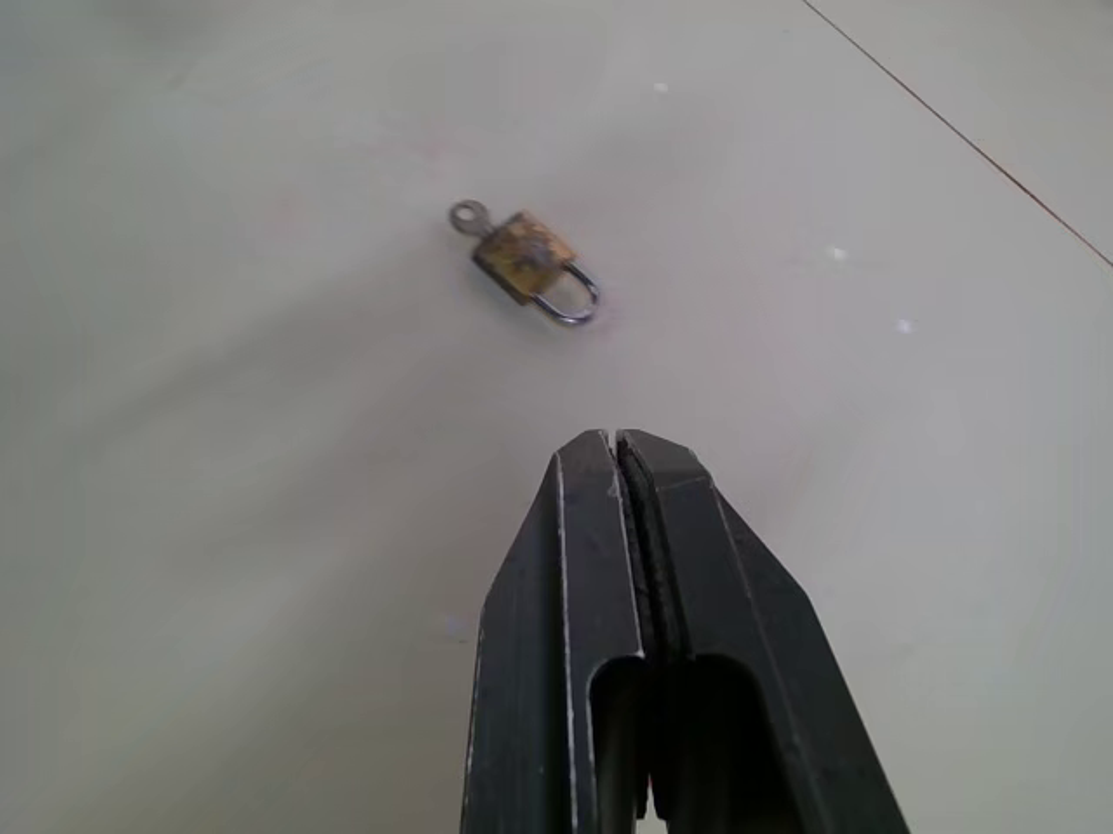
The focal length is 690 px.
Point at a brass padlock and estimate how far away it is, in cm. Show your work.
Position in the image: (519, 252)
Edge pixels: (462, 200), (590, 317)
Apparent size = sqrt((590 - 462)^2 + (317 - 200)^2) = 173 px
Physical size: about 5.5 cm
Depth = focal length * physical size / apparent size = 690 * 5.5 / 173 = 21.9 cm
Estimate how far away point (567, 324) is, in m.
0.207
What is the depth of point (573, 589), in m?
0.064
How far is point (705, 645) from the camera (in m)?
0.059
